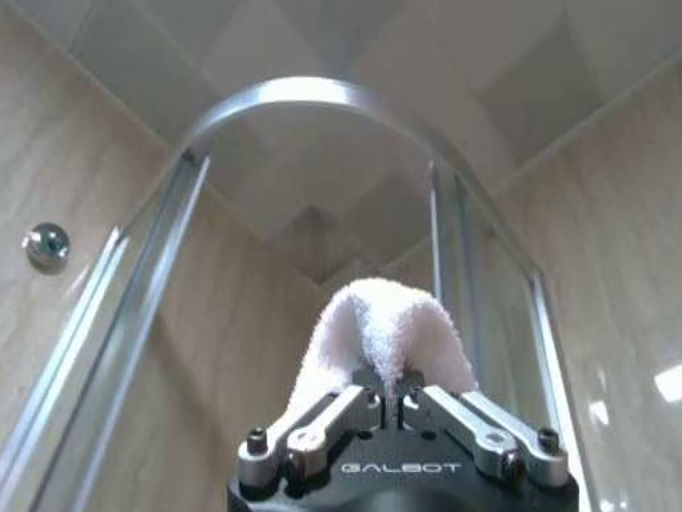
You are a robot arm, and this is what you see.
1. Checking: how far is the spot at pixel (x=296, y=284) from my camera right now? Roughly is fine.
1.8 m
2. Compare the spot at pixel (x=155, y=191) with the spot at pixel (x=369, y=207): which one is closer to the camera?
the spot at pixel (x=155, y=191)
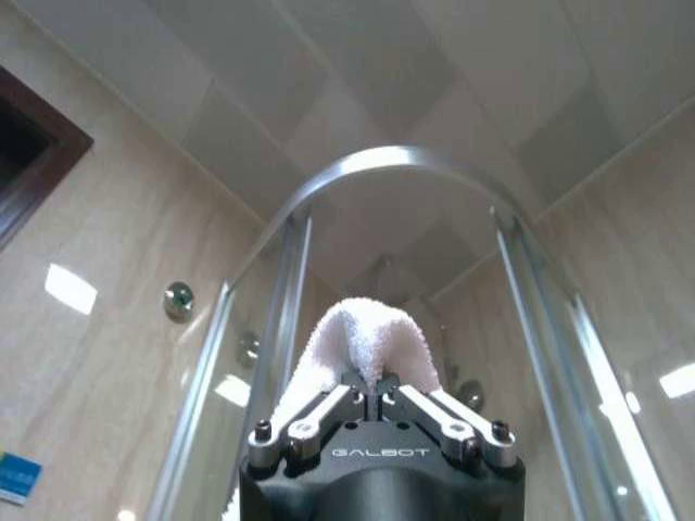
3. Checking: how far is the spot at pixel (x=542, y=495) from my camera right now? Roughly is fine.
1.0 m
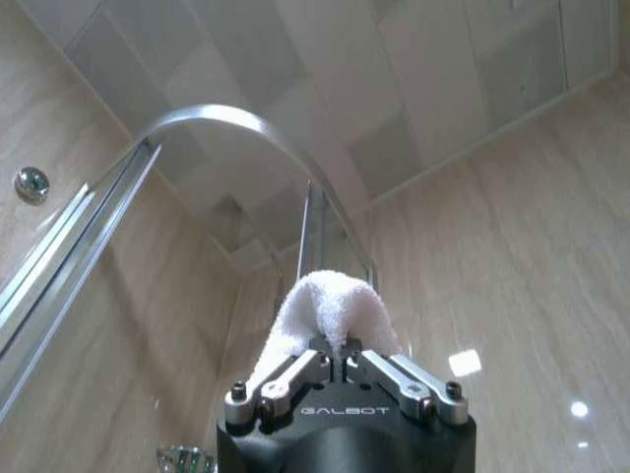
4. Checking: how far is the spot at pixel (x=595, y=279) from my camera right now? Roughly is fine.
1.0 m
